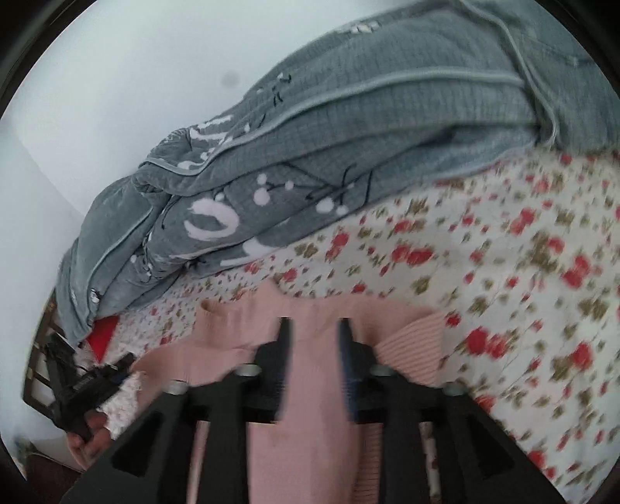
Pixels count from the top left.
Along the camera's viewing axis, point x=301, y=104 is 0.210 meters out.
The camera sees point x=257, y=266 at a depth of 0.327 meters.
Point x=363, y=148 appears at a camera distance of 0.224 meters.
Relative to the camera, point x=197, y=194 is deeper than point x=496, y=234 by 0.164 meters.
Between point x=128, y=285 and point x=330, y=105, the one that lies farther from the camera is point x=128, y=285.
The distance from point x=496, y=234 to point x=197, y=194 is 0.380 meters.
Straight-line distance, point x=128, y=285 to point x=301, y=104: 0.528 meters.
